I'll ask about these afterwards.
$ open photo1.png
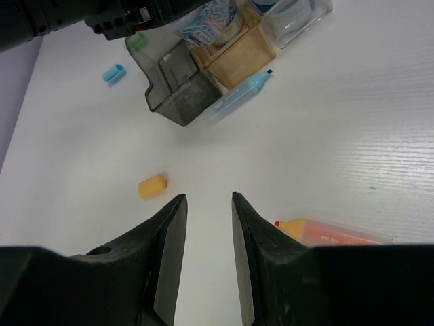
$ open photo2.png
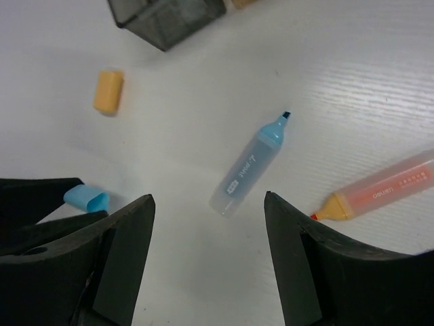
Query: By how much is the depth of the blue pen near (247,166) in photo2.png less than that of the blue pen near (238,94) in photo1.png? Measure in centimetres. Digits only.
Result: 10.8
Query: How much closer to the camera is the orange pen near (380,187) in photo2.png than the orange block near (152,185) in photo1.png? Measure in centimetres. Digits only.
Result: 16.7
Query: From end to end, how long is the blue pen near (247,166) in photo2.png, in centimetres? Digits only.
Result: 10.9
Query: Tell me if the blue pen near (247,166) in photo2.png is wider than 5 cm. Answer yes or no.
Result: No
